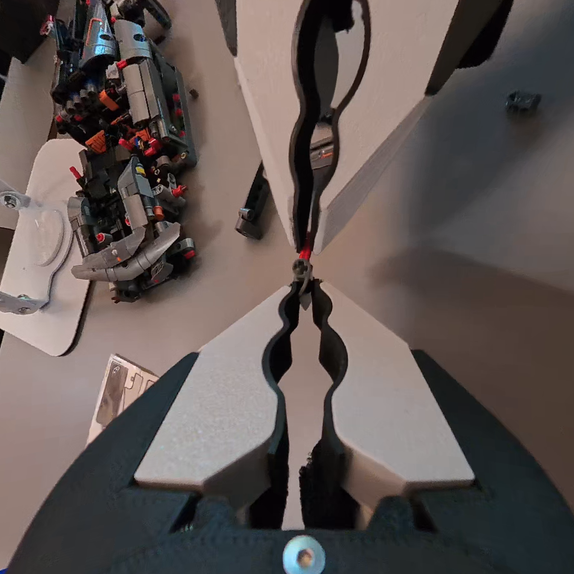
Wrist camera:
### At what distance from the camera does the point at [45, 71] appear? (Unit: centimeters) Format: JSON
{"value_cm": 48.4}

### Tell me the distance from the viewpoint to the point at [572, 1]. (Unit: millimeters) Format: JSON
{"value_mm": 188}

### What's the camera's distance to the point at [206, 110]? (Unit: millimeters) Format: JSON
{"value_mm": 316}

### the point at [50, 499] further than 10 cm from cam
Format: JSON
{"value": false}

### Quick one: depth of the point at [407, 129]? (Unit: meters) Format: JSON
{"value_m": 0.106}

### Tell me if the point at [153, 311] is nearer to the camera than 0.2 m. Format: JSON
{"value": false}

